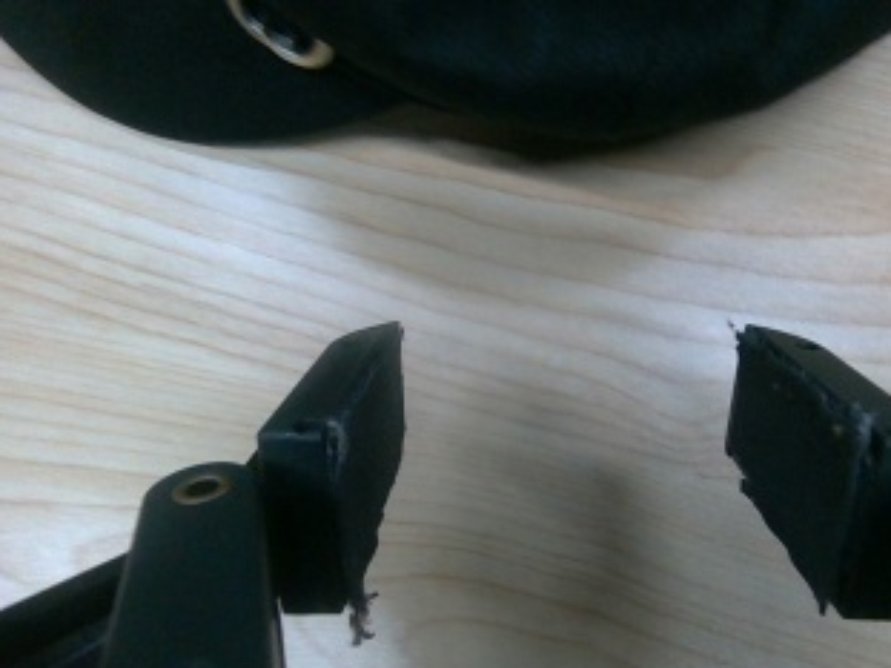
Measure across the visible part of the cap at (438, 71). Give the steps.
Physical size ≈ 18.7 cm
Edges: (38, 71), (826, 71)
Size in the image = 826 − 38 = 788 px
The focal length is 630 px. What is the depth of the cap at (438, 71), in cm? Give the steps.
Distance from the camera = focal length × physical size / size in the image = 630 × 18.7 / 788 = 15.0 cm
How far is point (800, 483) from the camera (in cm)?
8.1
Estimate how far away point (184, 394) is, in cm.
13.8
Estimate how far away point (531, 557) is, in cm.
13.2
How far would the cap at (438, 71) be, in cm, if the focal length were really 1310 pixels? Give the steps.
Distance from the camera = focal length × physical size / size in the image = 1310 × 18.7 / 788 = 31.1 cm
